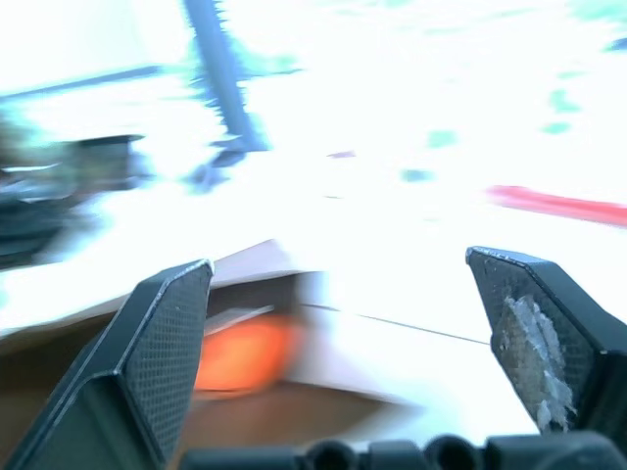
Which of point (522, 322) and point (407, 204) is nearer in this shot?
point (522, 322)

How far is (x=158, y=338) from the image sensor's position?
0.072 metres

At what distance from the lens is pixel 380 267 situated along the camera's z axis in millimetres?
358

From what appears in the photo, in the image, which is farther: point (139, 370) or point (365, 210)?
point (365, 210)

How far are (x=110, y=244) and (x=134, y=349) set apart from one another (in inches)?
20.12

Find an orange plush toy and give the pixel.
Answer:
[239, 352]

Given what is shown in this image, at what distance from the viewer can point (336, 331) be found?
304 mm

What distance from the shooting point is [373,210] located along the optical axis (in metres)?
0.446

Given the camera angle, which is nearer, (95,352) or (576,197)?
(95,352)

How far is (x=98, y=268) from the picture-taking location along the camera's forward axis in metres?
0.471

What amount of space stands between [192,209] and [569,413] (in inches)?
21.37

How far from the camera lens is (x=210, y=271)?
10.9cm

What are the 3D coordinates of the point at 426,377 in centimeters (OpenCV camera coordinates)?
(7.8, 9.3, 25.3)

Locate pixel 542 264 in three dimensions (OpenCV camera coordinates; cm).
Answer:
(4.7, 0.6, 7.8)

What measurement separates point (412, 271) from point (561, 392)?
28.1 centimetres

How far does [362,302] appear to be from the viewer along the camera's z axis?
12.87 inches

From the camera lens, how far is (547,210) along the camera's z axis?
1.188 feet

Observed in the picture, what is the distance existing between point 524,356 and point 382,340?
21.8 centimetres
